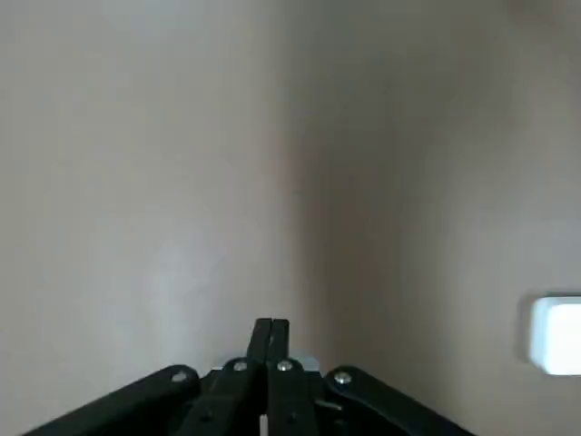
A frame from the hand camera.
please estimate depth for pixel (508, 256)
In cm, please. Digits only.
42.4
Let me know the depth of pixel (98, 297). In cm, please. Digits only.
40.7
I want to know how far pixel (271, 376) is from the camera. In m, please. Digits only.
0.109
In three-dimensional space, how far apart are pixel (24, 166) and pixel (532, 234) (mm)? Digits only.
595
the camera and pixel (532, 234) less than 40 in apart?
Yes
